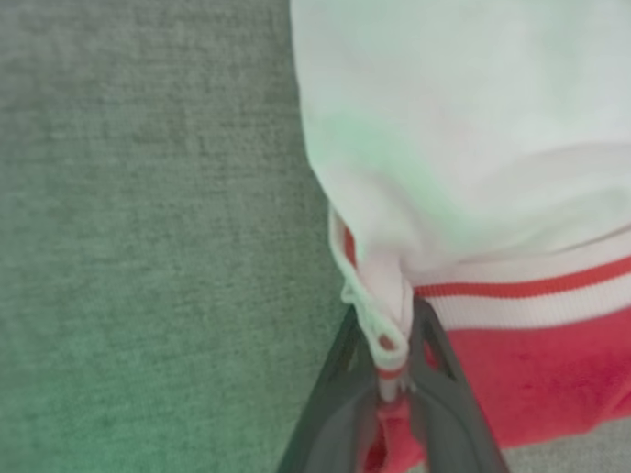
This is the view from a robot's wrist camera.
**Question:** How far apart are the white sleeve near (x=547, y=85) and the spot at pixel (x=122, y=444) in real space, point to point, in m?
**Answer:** 0.102 m

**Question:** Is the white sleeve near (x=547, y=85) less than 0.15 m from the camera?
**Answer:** yes

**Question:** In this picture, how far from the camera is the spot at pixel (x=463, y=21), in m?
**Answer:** 0.076 m

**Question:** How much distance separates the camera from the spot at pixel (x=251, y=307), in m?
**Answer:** 0.080 m

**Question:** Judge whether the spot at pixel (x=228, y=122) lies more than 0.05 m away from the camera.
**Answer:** yes

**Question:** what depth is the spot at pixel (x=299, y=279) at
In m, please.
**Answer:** 0.079 m

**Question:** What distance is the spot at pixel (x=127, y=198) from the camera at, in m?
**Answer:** 0.074 m

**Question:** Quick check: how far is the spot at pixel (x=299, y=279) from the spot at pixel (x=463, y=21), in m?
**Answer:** 0.054 m

